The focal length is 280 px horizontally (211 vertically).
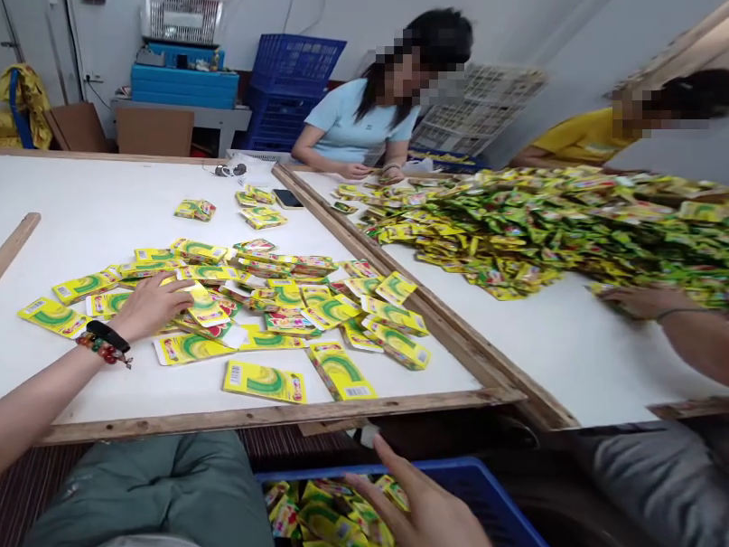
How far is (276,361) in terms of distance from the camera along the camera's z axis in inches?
17.35

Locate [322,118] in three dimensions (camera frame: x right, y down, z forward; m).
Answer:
(-0.141, -0.797, 1.227)

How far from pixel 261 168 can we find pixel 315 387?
1.036 meters

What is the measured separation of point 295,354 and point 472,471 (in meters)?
0.562

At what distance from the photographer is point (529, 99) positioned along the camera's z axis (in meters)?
3.508

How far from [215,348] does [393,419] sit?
972 millimetres

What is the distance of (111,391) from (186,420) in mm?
112

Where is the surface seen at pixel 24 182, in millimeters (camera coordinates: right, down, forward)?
(-887, -380, 478)

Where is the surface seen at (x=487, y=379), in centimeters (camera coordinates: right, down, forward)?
(17.0, 22.8, 64.0)

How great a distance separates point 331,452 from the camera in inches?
38.88

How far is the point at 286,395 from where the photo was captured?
40.0 cm

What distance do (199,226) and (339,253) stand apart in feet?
1.220

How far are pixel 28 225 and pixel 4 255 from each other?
0.463ft

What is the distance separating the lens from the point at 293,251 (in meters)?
0.746

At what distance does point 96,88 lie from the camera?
164.8 cm

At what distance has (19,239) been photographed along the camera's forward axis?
0.335 meters

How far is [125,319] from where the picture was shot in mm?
259

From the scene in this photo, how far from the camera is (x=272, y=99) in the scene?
7.012 ft
